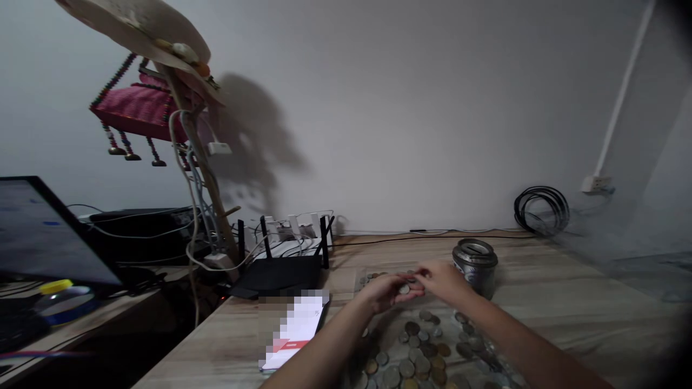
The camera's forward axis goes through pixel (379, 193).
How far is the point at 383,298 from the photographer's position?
1.073 ft

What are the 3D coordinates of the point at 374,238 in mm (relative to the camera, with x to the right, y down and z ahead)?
(-23, 257, 736)

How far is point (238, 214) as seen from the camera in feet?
2.458

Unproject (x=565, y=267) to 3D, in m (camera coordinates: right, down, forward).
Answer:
(0.547, 0.290, 0.502)

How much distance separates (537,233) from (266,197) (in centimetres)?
116.4

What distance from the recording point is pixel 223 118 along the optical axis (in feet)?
1.902

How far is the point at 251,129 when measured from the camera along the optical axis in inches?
24.02

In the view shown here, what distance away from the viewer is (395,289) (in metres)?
0.358

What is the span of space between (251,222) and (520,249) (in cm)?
111.0

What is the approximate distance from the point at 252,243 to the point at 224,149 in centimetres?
41.8

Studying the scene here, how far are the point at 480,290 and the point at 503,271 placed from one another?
173 millimetres

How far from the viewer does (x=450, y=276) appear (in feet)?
0.976

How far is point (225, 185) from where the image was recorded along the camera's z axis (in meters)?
0.697

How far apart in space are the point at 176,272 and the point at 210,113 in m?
0.719

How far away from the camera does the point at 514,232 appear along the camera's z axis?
74.6 cm

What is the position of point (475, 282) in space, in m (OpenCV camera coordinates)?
(0.214, 0.263, 0.382)

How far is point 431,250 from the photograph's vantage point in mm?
604

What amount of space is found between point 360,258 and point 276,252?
29.3cm
